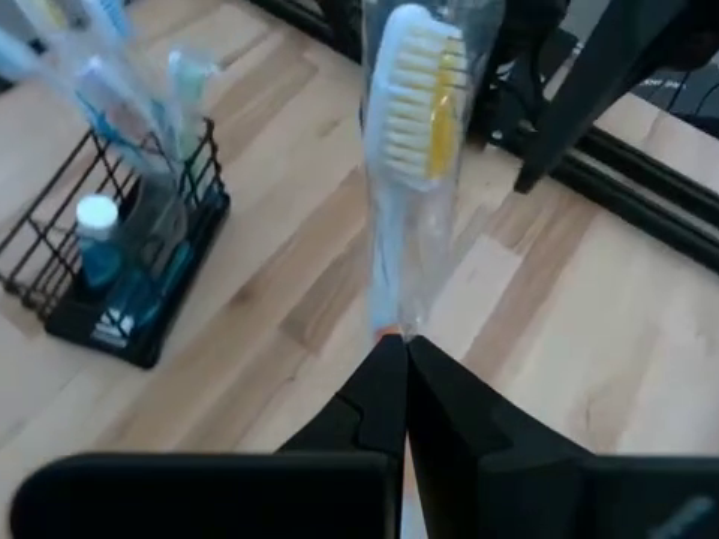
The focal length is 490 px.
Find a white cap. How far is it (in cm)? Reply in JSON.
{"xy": [96, 211], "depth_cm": 28.9}
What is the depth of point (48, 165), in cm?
41.7
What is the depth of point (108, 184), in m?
0.415
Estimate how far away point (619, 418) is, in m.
0.376
